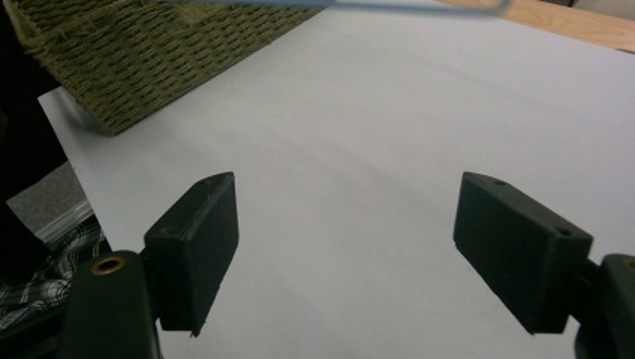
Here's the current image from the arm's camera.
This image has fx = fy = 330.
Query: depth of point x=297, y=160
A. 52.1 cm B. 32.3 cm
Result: B.
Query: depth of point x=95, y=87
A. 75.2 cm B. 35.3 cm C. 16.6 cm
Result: B.
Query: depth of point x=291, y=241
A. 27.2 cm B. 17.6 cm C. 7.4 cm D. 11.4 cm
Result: A.
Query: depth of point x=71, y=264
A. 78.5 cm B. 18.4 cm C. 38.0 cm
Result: C.
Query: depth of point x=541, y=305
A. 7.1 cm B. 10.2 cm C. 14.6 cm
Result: A.
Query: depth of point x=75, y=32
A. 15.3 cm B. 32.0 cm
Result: B.
